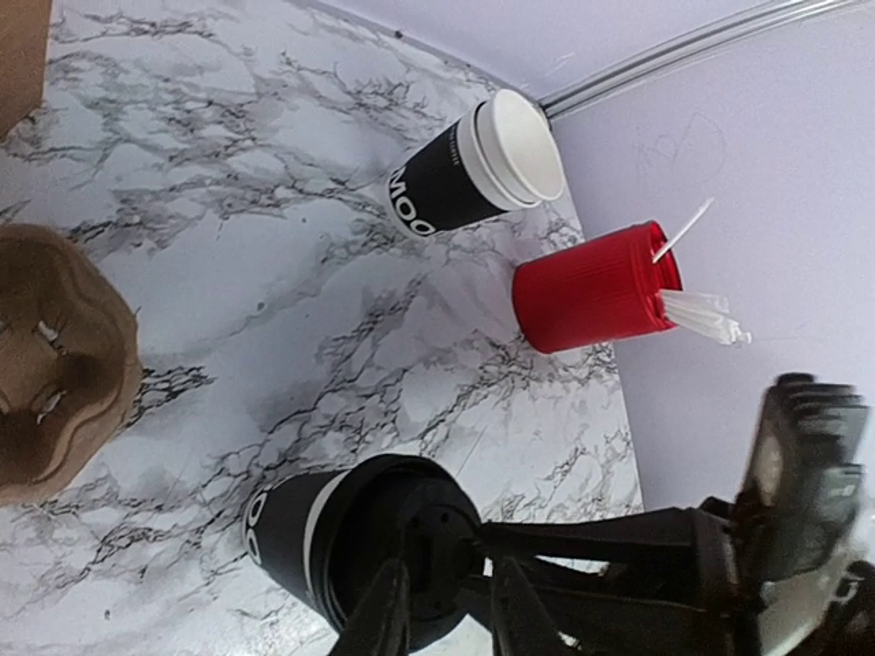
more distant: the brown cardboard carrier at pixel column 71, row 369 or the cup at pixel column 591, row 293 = cup
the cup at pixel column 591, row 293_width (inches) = 4
